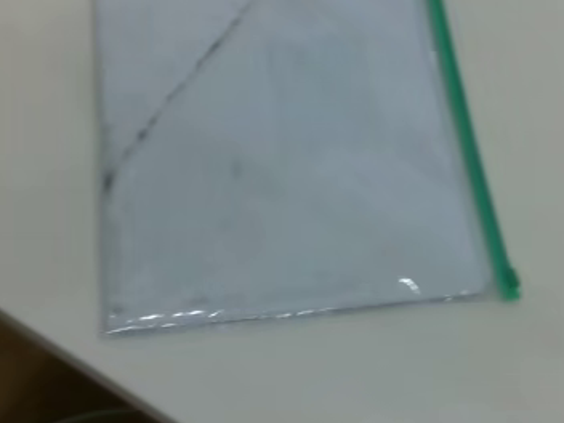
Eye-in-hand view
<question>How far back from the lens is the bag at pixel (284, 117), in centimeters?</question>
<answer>About 60 cm.</answer>
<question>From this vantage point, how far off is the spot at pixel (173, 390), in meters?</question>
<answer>About 0.51 m.</answer>
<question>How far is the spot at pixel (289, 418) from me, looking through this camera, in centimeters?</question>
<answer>About 50 cm.</answer>
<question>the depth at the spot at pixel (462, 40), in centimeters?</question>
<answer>About 64 cm.</answer>
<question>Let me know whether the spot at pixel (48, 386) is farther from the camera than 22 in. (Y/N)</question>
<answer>Y.</answer>
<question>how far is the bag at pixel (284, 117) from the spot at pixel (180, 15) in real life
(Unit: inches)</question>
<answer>About 4 in.</answer>
